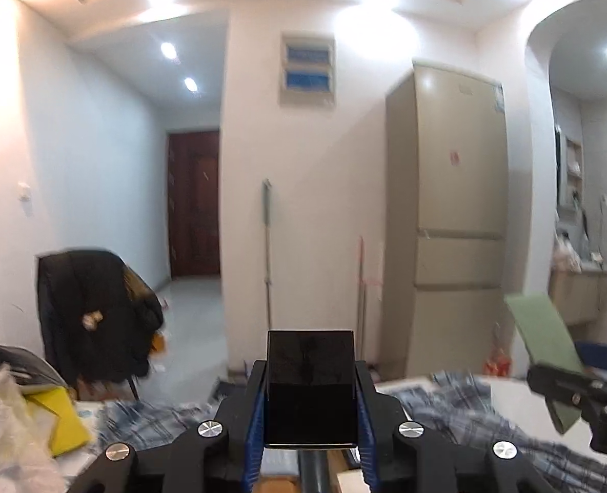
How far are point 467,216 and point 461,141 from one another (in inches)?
13.87

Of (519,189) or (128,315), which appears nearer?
(128,315)

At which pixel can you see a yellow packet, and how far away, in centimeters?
(64, 419), 32.2 centimeters

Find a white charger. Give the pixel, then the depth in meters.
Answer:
(354, 491), 0.271 meters

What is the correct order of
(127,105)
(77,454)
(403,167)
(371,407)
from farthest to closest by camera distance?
(127,105), (403,167), (77,454), (371,407)

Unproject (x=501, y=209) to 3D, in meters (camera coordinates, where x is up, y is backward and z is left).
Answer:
(0.212, -1.337, -0.971)

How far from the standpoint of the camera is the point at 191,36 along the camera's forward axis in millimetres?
1971

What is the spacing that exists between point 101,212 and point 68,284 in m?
1.55

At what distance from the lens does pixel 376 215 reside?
1789 mm

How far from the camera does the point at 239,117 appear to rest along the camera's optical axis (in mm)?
1666

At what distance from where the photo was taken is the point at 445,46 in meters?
1.70

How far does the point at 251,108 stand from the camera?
65.58 inches

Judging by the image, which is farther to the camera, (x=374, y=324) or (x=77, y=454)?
(x=374, y=324)

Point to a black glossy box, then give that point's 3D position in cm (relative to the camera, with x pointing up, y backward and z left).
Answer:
[310, 383], at (-4.4, -9.6, -0.2)

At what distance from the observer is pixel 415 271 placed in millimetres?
1370

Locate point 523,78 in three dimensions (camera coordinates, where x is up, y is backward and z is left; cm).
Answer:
(106.6, -134.8, -128.4)

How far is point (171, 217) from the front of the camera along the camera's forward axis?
4.22m

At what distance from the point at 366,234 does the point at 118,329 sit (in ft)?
4.61

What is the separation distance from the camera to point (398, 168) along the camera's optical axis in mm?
1560

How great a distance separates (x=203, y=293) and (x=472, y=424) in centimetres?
371.9
